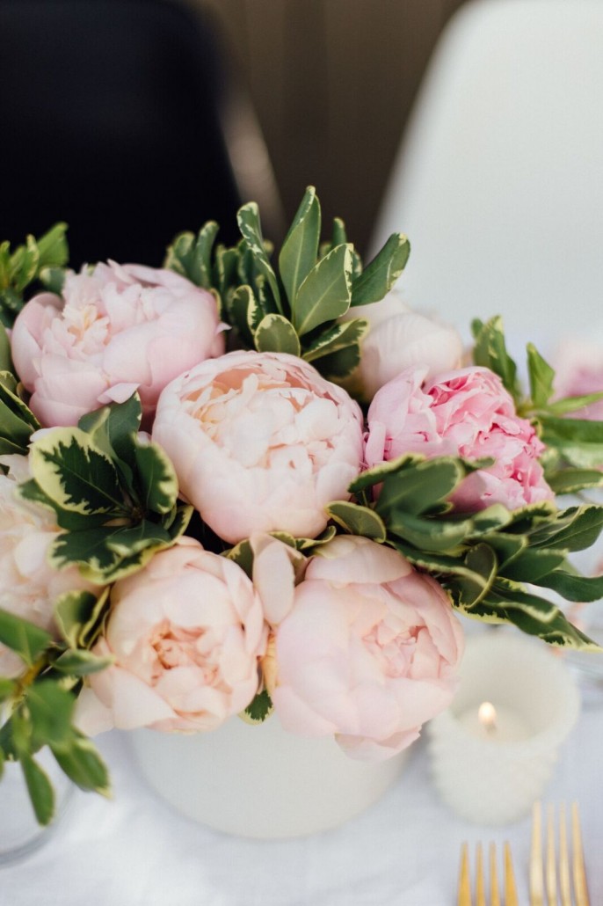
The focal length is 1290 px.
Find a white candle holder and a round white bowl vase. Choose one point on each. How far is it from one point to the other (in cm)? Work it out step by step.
White candle holder: at (515, 734), depth ~ 67.5 cm
Round white bowl vase: at (262, 778), depth ~ 62.3 cm
Offset in the image plane ~ 13.1 cm
Depth offset = 67.5 - 62.3 = 5.2 cm
Total distance = sqrt(offset in the image plane**2 + depth offset**2) = sqrt(13.1**2 + 5.2**2) = 14.1 cm
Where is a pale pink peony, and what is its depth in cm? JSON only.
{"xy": [364, 650], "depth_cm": 53.0}
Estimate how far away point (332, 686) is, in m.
0.521
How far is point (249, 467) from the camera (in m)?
0.528
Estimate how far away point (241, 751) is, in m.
0.613
